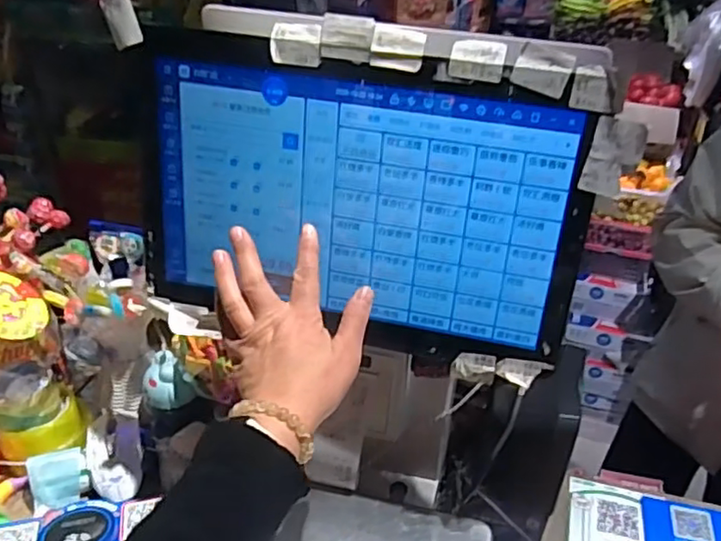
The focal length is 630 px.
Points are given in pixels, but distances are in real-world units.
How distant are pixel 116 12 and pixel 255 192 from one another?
17.4 cm

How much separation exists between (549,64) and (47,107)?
2.590m

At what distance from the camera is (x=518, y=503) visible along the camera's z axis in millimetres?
689

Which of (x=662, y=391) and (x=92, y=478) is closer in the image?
(x=92, y=478)

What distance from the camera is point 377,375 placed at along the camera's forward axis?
623 millimetres

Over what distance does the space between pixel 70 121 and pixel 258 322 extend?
249.4 centimetres

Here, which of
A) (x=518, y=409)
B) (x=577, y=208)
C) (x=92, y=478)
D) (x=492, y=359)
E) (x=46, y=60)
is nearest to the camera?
(x=577, y=208)

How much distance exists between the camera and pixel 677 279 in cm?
101.8

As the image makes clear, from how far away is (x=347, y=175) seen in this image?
525 mm

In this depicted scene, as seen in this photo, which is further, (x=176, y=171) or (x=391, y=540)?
(x=391, y=540)

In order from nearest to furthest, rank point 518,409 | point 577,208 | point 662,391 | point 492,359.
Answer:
point 577,208 < point 492,359 < point 518,409 < point 662,391

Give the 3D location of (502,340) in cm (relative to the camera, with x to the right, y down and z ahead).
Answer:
(12.4, 6.1, 52.8)

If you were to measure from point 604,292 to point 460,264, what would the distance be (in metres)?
1.695

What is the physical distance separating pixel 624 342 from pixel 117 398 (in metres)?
1.651

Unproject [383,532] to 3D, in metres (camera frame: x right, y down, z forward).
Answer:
(0.025, 0.277, 0.634)

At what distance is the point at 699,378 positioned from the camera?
3.340 ft

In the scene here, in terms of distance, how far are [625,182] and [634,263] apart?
0.616 metres

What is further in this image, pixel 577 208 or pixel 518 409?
pixel 518 409

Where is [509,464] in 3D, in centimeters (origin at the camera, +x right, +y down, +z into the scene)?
(16.8, 21.8, 67.3)

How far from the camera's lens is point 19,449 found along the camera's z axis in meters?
0.803

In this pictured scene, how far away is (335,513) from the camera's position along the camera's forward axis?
652 millimetres

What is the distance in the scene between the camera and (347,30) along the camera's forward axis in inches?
19.21

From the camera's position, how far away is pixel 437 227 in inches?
20.38
